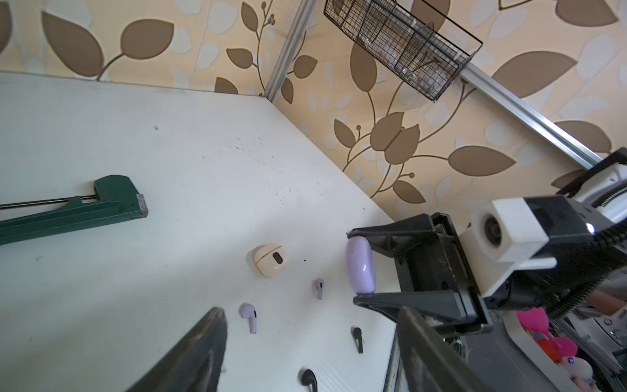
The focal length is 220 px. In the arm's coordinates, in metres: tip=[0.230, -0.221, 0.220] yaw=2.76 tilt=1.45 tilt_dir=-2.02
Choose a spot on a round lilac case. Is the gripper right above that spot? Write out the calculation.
Round lilac case: pixel (360, 264)
Spot straight below the gripper: below the image
Offset right in the image ≈ 0.067 m
Offset up in the image ≈ 0.075 m
Image right, in the arm's axes = (cos(yaw), sin(yaw)) = (cos(2.76), sin(2.76)) = (-0.928, 0.372)
Image up, in the arm's axes = (-sin(yaw), cos(yaw)) = (-0.372, -0.928)
Move = offset right × image right + offset up × image up = 0.067 × (-0.928, 0.372) + 0.075 × (-0.372, -0.928) = (-0.090, -0.045) m
New position = tip + move = (0.230, -0.221) + (-0.090, -0.045) = (0.140, -0.266) m
Length of the move = √((-0.090)² + (-0.045)²) = 0.101 m
Lined up (within 0.02 m)? 0.101 ≥ 0.02, so no
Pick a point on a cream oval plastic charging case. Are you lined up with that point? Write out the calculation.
Cream oval plastic charging case: pixel (271, 259)
Spot straight below the gripper: below the image
Offset right in the image ≈ 0.029 m
Offset up in the image ≈ 0.169 m
Image right, in the arm's axes = (cos(yaw), sin(yaw)) = (cos(2.76), sin(2.76)) = (-0.928, 0.372)
Image up, in the arm's axes = (-sin(yaw), cos(yaw)) = (-0.372, -0.928)
Move = offset right × image right + offset up × image up = 0.029 × (-0.928, 0.372) + 0.169 × (-0.372, -0.928) = (-0.090, -0.146) m
New position = tip + move = (0.230, -0.221) + (-0.090, -0.146) = (0.140, -0.367) m
Length of the move = √((-0.090)² + (-0.146)²) = 0.172 m
Lined up (within 0.02 m)? 0.172 ≥ 0.02, so no
